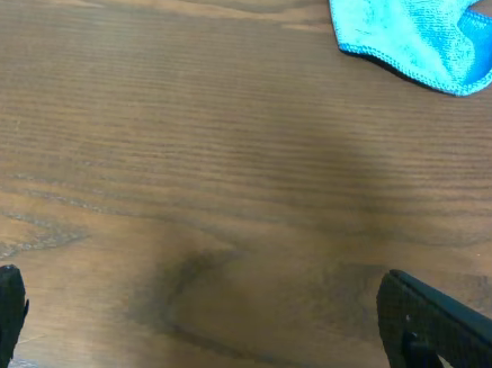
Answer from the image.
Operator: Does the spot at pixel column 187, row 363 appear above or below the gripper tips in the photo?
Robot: In the photo, the spot at pixel column 187, row 363 is below the gripper tips.
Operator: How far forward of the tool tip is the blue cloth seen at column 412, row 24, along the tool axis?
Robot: About 22 cm along the axis.
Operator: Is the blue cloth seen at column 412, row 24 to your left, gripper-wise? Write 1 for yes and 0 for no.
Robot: 0
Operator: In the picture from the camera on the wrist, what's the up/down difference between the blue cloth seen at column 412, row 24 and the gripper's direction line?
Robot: Approximately 5 cm up.
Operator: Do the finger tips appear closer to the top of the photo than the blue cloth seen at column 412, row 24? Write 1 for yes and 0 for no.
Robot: 0.
